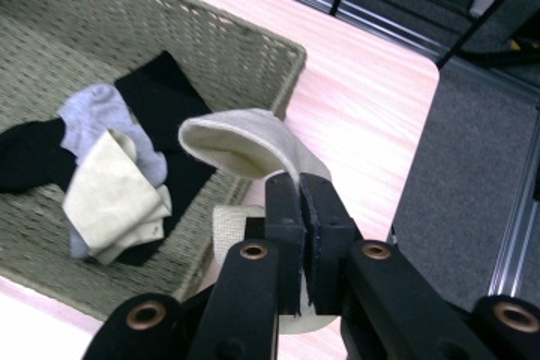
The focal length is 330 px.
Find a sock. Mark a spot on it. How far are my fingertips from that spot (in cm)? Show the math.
Where the fingertips would meet: pixel (292, 198), depth ≈ 11.2 cm
Sock: pixel (27, 162), depth ≈ 33.7 cm
Forward = object depth − fingertip depth = 33.7 − 11.2 = 22.5 cm
Right of the fingertips ≈ -25.7 cm
Down from the fingertips ≈ -2.4 cm
Total distance = √(forward² + right² + down²) = √(22.5² + (-25.7)² + (-2.4)²) = 34.2 cm
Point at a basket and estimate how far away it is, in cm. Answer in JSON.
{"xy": [36, 48], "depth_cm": 38.0}
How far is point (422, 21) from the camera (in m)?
1.192
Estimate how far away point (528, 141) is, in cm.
110.3
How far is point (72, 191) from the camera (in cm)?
30.6
